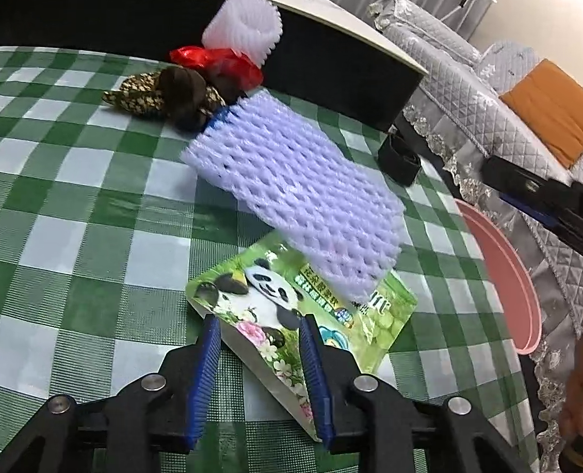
pixel (307, 65) distance from lens (inches) = 11.5
pixel (434, 139) distance from lens (inches) = 38.4
pixel (492, 147) distance from lens (inches) = 29.2
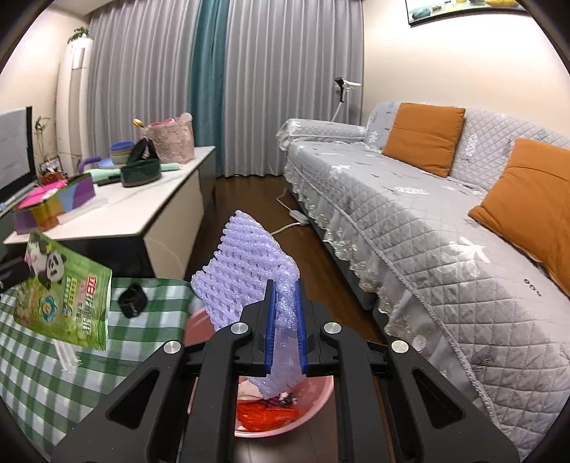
pixel (423, 278) distance from lens (inches) = 14.6
pixel (157, 246) distance from lens (inches) = 15.3
pixel (190, 174) distance from lens (inches) = 26.5
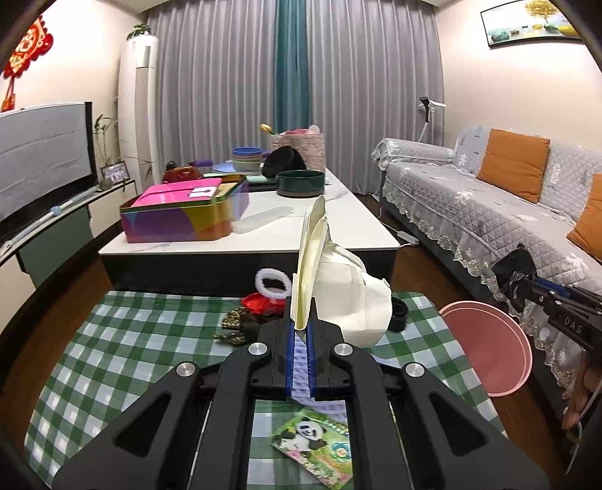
pixel (447, 110) distance from lens (inches) = 67.8
pixel (219, 98) distance from lens (inches) = 68.8
pixel (125, 324) distance from lens (inches) = 12.5
